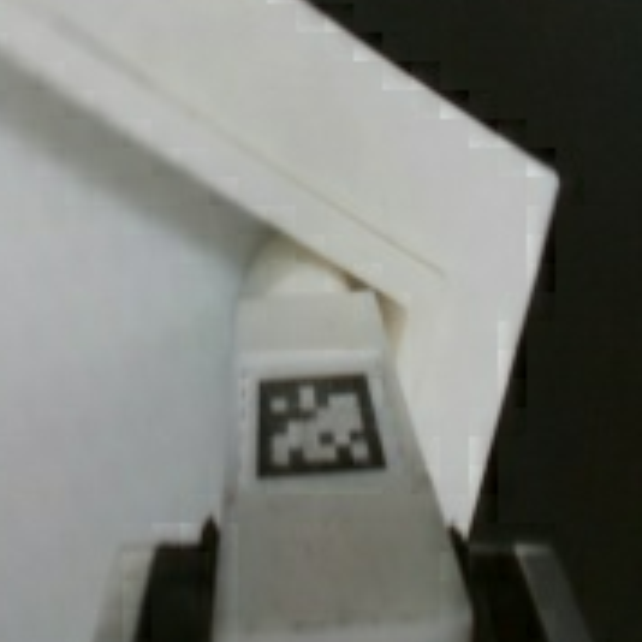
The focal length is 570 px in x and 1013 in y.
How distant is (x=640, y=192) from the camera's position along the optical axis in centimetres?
16.4

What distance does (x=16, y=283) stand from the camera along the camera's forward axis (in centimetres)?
14.7

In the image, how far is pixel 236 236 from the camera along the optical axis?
0.151m

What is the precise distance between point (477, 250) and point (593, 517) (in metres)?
0.080

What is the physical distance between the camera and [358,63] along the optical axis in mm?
121

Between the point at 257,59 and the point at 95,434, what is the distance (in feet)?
0.258

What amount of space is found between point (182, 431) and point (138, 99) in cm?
6.0

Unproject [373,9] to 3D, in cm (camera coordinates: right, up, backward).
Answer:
(1.4, 4.6, -14.7)

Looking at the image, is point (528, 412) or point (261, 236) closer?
point (261, 236)

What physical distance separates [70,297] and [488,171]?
4.22 inches

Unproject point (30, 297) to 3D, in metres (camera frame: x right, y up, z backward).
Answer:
(-0.077, 0.003, -0.148)

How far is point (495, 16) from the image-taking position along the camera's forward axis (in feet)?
0.495

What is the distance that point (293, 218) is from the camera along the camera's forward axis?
12.5cm

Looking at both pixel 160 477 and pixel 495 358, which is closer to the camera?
pixel 495 358

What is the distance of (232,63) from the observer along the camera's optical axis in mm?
118

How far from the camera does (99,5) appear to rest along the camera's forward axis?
0.114m

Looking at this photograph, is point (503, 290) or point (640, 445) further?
point (640, 445)
